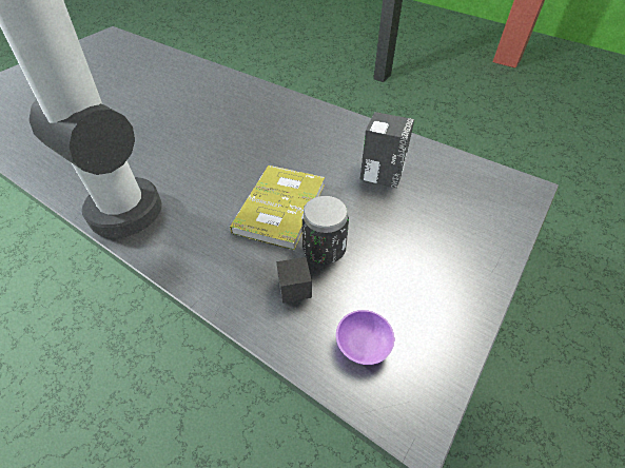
Between pixel column 280, row 150 and the block at column 294, row 279, the one that lies farther from the camera is pixel column 280, row 150.
In this photo, of the bowl at column 365, row 336 and the book at column 277, row 207, the more distant one is the book.
As the crow flies, the jar at column 325, row 229 to the book at column 277, row 207 is 16.0cm.
The vector from pixel column 80, row 398 to the block at column 294, row 279 has a length of 118.4cm.
Pixel column 43, row 132 has a depth from the camera of 57.1cm.
Of the jar at column 325, row 229 and pixel column 510, row 129, the camera is closer to the jar at column 325, row 229.
